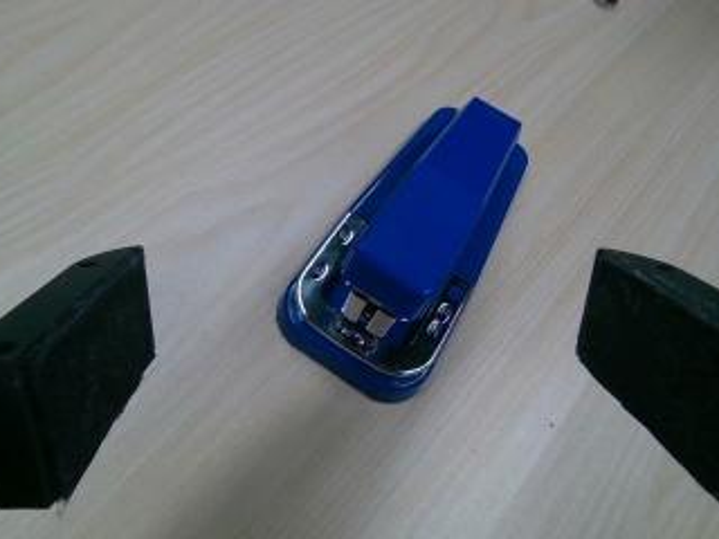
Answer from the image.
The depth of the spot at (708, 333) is 72 millimetres.
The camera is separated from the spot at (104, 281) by 78 millimetres.
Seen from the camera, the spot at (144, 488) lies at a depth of 140 millimetres.
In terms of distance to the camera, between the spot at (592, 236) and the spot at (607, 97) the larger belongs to the spot at (607, 97).
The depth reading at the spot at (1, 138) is 182 millimetres.
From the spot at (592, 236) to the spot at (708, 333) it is 164 millimetres.
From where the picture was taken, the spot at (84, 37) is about 215 millimetres away.
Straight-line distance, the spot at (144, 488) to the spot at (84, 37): 197 millimetres.
